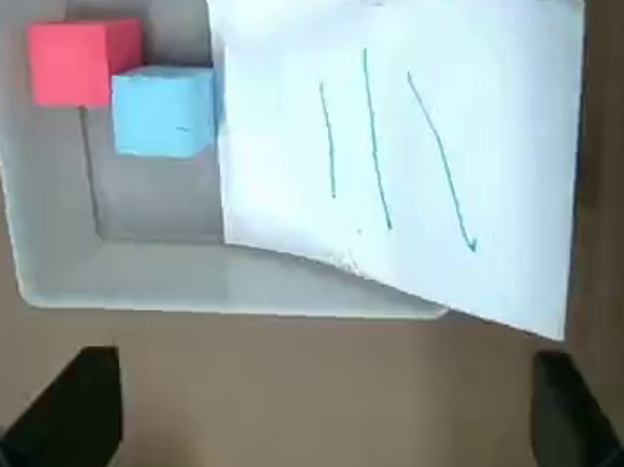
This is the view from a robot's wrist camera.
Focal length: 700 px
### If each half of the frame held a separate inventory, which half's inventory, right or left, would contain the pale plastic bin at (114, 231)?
left

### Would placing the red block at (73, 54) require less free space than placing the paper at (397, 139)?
yes

